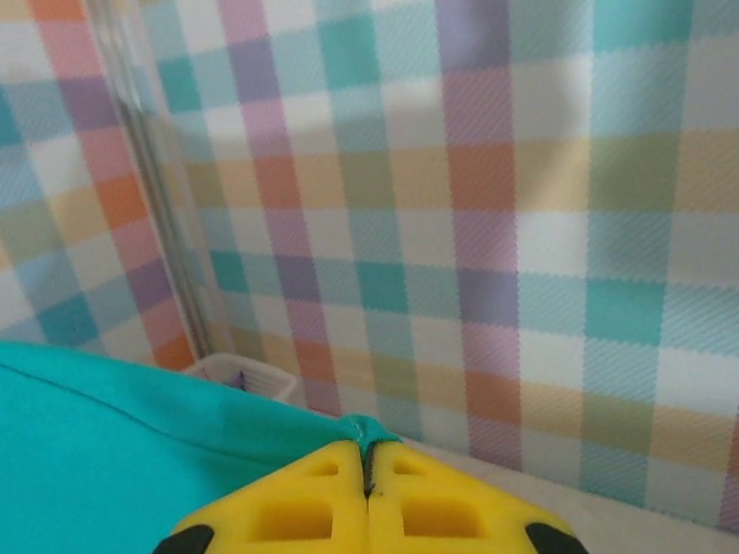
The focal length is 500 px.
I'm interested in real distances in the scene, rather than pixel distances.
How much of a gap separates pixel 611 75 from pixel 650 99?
0.157 ft

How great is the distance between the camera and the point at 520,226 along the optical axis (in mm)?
654

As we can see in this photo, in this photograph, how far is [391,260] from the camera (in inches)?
30.60

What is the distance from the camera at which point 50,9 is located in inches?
31.22

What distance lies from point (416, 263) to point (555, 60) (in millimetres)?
327

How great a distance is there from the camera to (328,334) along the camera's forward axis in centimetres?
91.2

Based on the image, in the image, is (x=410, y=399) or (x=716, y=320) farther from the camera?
(x=410, y=399)

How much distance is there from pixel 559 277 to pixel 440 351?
23.2 cm

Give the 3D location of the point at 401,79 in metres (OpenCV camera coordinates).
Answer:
(0.041, -0.258, 0.654)

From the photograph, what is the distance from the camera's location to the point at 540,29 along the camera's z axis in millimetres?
553

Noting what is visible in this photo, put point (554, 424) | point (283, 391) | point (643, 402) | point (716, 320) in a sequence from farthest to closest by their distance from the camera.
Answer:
1. point (283, 391)
2. point (554, 424)
3. point (643, 402)
4. point (716, 320)

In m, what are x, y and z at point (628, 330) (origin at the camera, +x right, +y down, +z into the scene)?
(0.329, 0.068, 0.637)

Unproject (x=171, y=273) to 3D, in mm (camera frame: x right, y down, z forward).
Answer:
(-413, -8, 1029)

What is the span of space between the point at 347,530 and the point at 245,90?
82.0 cm

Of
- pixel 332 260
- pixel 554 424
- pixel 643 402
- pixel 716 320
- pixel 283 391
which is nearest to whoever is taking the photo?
pixel 716 320

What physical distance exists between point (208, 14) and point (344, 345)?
1.918ft

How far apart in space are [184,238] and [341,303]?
383 mm

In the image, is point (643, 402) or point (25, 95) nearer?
point (643, 402)

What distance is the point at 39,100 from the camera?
78.6 centimetres

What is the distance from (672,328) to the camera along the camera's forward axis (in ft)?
2.000

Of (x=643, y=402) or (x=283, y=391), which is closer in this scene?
(x=643, y=402)

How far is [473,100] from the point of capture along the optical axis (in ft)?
2.033

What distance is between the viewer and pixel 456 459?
33.16 inches
